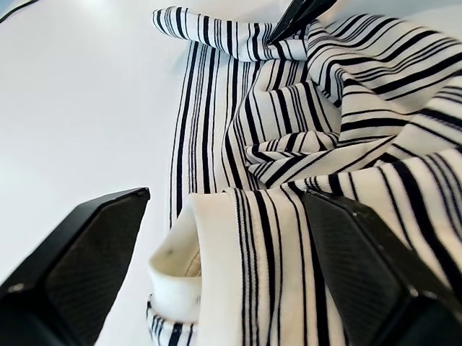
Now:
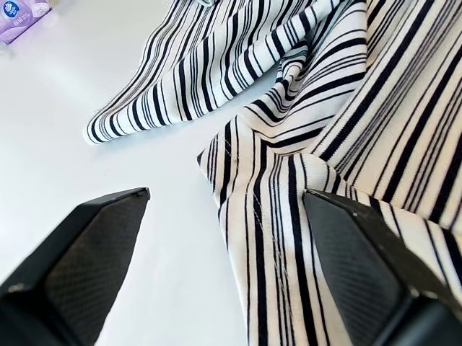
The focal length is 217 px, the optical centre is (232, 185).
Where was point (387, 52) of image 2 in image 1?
moved
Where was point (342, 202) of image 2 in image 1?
on the gripper
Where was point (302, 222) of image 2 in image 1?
moved
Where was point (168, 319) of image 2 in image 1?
out of view
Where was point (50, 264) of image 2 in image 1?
on the gripper
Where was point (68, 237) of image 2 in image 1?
on the gripper
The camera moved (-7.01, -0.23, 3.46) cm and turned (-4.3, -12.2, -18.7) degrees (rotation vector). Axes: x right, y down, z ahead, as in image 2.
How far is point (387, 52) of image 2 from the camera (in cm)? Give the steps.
Match in image 1: it moved, so can't triangulate
Depth ≈ 13.2 cm
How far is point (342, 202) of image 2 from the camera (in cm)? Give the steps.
Match in image 1: it moves with the camera, so can't triangulate
Depth ≈ 7.3 cm
